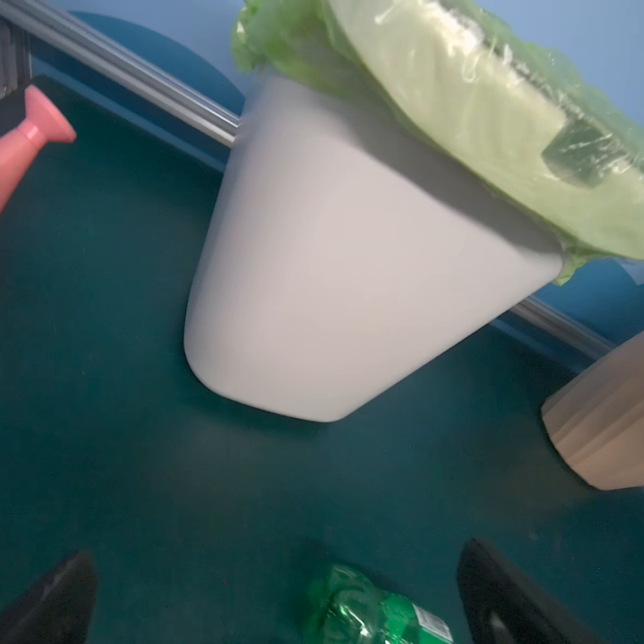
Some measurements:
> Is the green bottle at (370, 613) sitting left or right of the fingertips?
Right, judging by the image.
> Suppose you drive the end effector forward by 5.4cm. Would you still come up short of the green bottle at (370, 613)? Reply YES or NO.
YES
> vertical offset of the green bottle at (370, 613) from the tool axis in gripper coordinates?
It's 17.7cm down in the gripper's frame.
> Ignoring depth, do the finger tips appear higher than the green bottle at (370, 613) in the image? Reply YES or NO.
YES.
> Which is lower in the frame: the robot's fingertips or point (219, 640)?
In the frame, point (219, 640) appears lower than the robot's fingertips.
